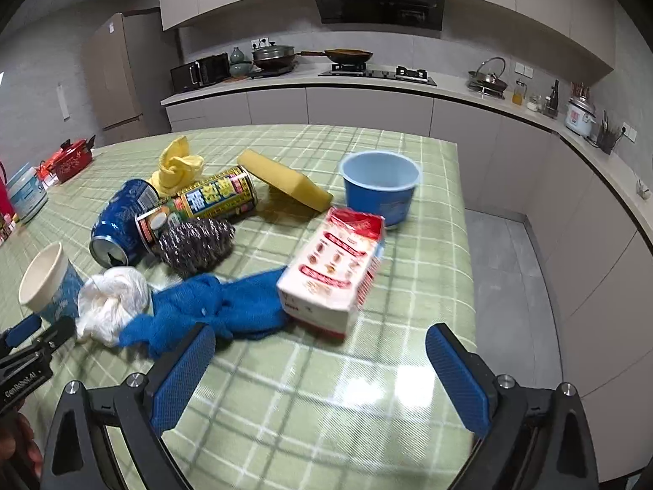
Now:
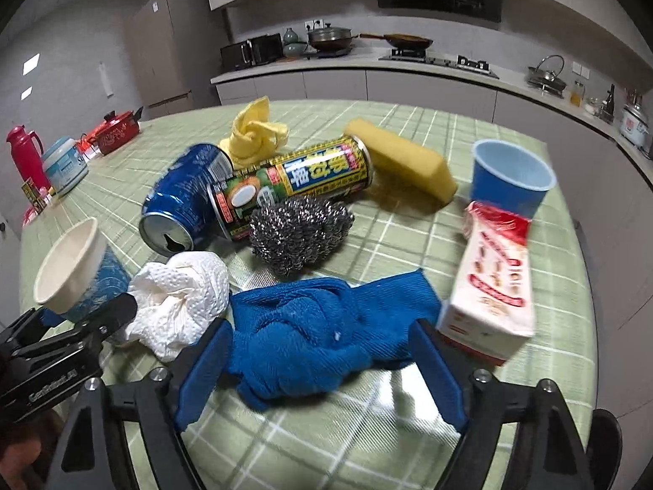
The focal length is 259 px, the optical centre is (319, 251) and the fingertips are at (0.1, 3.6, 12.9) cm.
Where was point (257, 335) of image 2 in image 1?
[158, 314]
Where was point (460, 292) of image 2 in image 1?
[287, 278]
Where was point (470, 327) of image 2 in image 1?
[296, 304]
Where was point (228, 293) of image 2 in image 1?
[148, 292]
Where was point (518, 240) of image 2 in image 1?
[371, 236]
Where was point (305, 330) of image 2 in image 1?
[181, 307]
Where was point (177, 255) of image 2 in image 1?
[111, 269]
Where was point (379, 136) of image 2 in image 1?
[259, 163]
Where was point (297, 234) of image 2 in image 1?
[189, 246]
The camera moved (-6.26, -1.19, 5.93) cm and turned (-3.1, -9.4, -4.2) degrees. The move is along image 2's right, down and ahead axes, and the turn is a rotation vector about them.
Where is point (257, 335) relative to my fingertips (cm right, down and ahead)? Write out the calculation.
Same point in image 1: (158, 314)
Lens distortion: too large to triangulate
Depth ≈ 11.8 cm
Right of the camera ≈ -3.0 cm
Down from the camera ≈ 4.0 cm
Offset = (right, down, depth) − fingertips = (-3.0, 4.0, 11.8) − (0.1, 3.6, 12.9) = (-3.1, 0.4, -1.1) cm
Between the fingers? maybe
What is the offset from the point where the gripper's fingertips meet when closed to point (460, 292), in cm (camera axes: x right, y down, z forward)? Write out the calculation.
Same point in image 1: (287, 278)
Lens distortion: too large to triangulate
Depth ≈ 11.4 cm
Right of the camera ≈ 7.0 cm
Down from the camera ≈ 2.1 cm
Offset = (right, down, depth) − fingertips = (7.0, 2.1, 11.4) − (0.1, 3.6, 12.9) = (6.9, -1.5, -1.5) cm
Between the fingers? no
